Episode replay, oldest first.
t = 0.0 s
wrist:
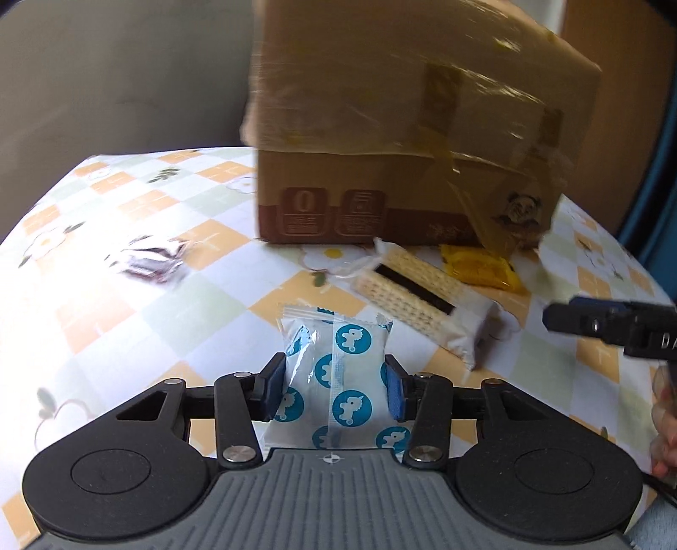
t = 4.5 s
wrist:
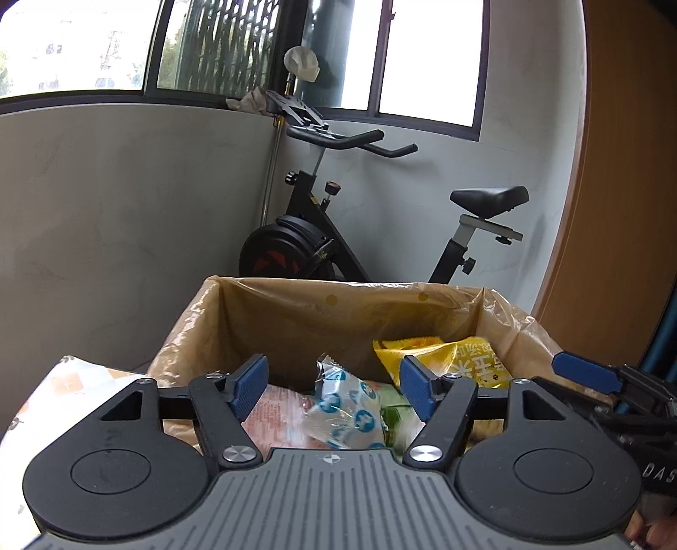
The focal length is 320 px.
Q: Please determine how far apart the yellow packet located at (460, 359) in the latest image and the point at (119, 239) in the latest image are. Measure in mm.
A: 1075
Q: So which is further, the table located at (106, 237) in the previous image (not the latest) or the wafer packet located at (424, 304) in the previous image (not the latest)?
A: table
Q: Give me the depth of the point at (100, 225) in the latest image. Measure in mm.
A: 800
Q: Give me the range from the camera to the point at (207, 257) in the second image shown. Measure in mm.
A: 1275
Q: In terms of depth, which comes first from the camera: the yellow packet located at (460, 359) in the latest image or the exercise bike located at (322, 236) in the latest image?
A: yellow packet
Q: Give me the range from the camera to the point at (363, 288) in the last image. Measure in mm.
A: 301
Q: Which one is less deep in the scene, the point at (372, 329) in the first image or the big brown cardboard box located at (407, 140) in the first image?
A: point at (372, 329) in the first image
